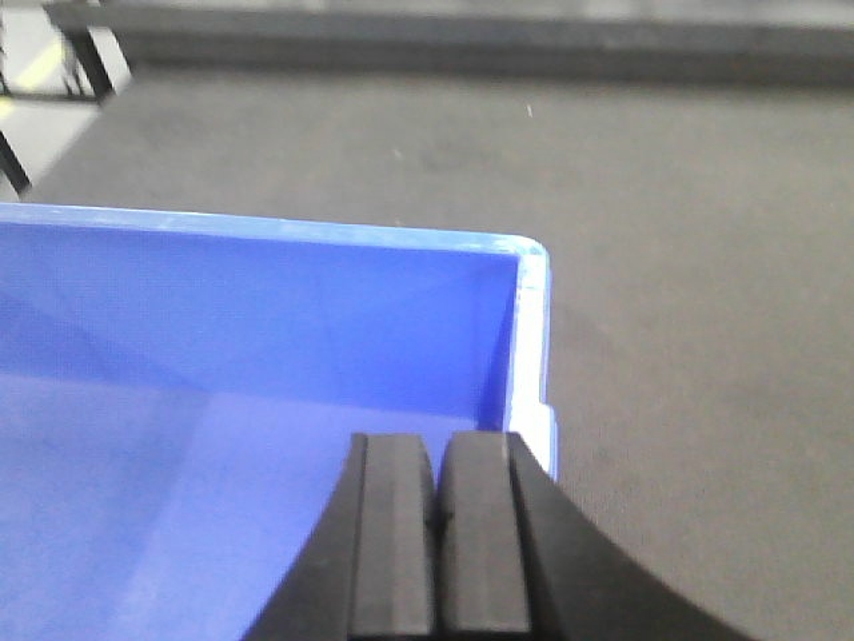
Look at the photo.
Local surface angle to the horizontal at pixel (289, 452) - 2 deg
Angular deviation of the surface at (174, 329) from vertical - 2 deg
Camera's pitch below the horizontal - 49 deg
